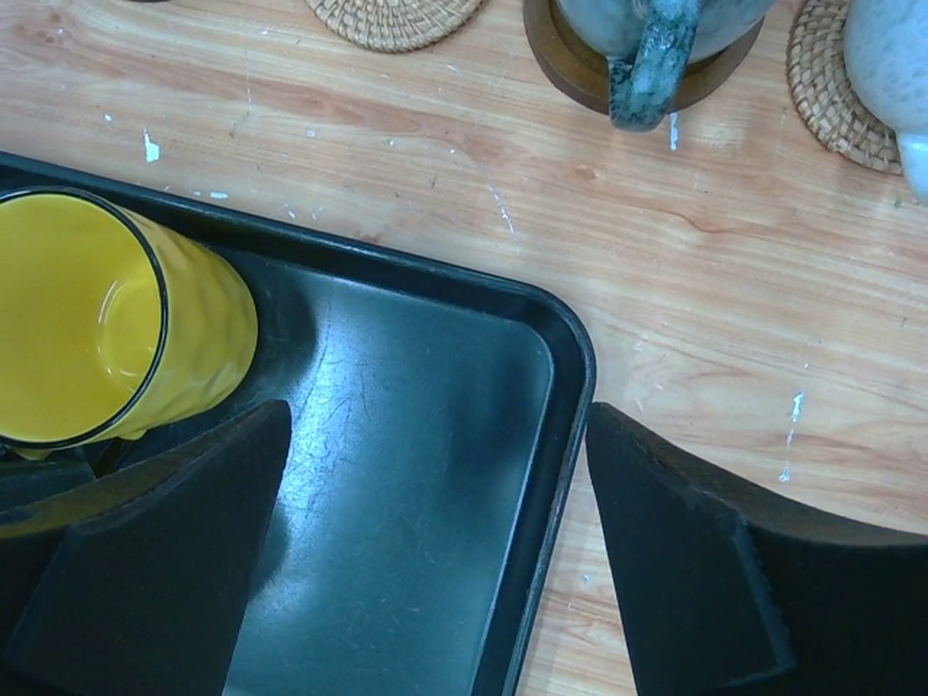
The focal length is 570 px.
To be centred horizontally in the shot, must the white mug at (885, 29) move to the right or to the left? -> left
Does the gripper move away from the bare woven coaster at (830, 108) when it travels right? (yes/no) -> No.
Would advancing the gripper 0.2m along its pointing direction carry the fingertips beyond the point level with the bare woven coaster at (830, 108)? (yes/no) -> Yes.
